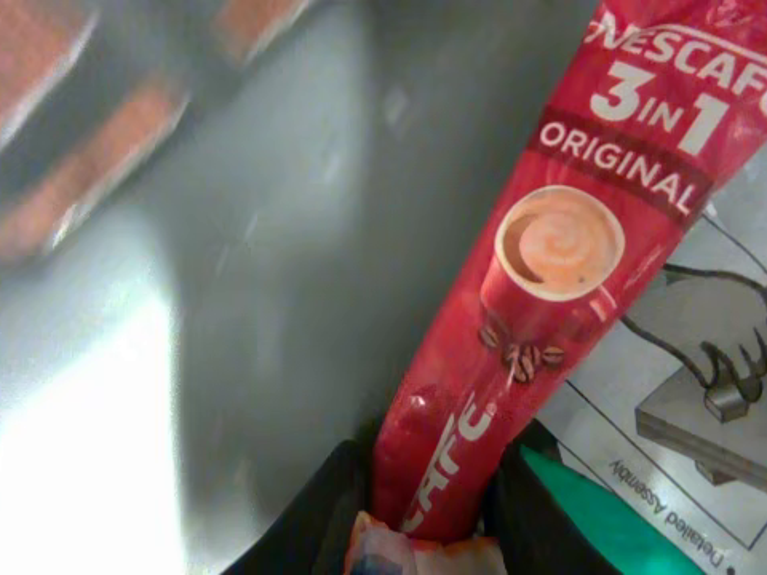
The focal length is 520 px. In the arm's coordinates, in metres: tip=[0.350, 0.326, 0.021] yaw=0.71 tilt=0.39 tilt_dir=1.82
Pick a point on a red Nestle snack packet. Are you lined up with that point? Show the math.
Red Nestle snack packet: at (678, 106)
Where the gripper would land: (408, 472)
Offset right in the picture ~ 0.030 m
Offset up in the picture ~ 0.060 m
Picture right, in the arm's axes = (cos(yaw), sin(yaw)) = (cos(0.71), sin(0.71)) = (0.758, 0.652)
Picture up, in the arm's axes = (-sin(yaw), cos(yaw)) = (-0.652, 0.758)
Move = offset right * picture right + offset up * picture up = 0.030 * (0.758, 0.652) + 0.060 * (-0.652, 0.758) = (-0.016, 0.065) m
New position = tip + move = (0.350, 0.326) + (-0.016, 0.065) = (0.334, 0.391) m
Distance to move = sqrt((-0.016)**2 + 0.065**2) = 0.067 m
Lined up (within 0.02 m)? 0.067 >= 0.02, so no
